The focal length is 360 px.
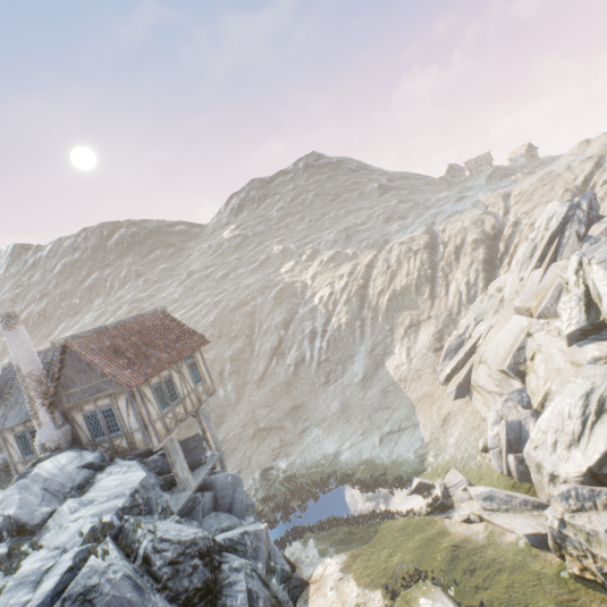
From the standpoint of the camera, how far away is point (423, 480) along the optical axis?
875 inches

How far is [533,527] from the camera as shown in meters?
15.8

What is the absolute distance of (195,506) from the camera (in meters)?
18.5

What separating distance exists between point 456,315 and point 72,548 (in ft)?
111

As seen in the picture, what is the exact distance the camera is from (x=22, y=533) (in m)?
12.5

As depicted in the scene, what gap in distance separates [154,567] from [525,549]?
1429 centimetres

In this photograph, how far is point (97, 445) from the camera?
690 inches

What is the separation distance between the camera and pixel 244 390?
42350mm

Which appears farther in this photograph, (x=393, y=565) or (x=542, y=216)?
(x=542, y=216)

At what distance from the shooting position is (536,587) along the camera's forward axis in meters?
13.5

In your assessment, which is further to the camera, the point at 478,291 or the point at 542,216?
the point at 478,291

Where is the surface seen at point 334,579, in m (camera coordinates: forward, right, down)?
(16.88, 1.39, 12.24)

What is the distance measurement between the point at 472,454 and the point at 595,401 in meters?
8.35

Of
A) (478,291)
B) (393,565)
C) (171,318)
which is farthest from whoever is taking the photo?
(478,291)

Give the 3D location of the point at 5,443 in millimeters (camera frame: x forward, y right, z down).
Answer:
(19435, -15359, 7141)

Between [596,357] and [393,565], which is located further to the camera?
[596,357]

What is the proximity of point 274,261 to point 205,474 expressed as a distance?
5881cm

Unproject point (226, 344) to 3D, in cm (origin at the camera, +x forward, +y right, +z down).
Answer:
(5164, -1079, 563)

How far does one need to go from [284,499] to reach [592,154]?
5562cm

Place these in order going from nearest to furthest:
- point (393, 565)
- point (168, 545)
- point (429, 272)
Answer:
point (168, 545), point (393, 565), point (429, 272)

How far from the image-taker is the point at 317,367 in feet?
133

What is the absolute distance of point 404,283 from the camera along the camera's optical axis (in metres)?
44.6

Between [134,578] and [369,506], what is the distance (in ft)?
55.1
